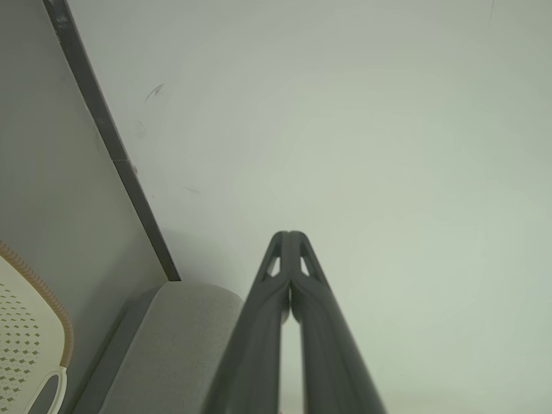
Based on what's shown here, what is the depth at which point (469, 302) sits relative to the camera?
92.4cm

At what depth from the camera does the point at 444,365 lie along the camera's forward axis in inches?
45.63

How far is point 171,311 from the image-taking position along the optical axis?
28.03 inches

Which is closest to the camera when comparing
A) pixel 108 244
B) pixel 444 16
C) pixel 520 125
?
pixel 444 16

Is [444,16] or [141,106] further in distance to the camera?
[141,106]

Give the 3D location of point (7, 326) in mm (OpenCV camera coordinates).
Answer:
(-391, 174, 416)

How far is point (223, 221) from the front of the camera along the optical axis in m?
0.853

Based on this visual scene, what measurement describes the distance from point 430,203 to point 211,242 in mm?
653

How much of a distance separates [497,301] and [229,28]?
1.148 m

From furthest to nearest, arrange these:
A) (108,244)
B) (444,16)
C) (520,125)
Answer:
(108,244) → (520,125) → (444,16)

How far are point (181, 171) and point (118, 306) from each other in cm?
41.0

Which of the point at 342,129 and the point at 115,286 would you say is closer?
the point at 342,129

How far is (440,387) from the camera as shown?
1263mm

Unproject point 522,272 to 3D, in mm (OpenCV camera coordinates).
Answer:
(774, 207, 822)

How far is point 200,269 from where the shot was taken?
98.1 centimetres

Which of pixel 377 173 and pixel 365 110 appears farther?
pixel 377 173

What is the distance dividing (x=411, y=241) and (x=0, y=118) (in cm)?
96.9

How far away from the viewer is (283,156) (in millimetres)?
712

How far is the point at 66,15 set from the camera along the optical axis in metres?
0.577

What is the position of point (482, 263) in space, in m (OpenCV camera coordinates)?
(0.635, 0.173, 0.821)

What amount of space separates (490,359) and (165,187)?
1406mm

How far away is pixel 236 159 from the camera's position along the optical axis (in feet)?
2.404

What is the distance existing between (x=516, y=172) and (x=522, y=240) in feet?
0.789
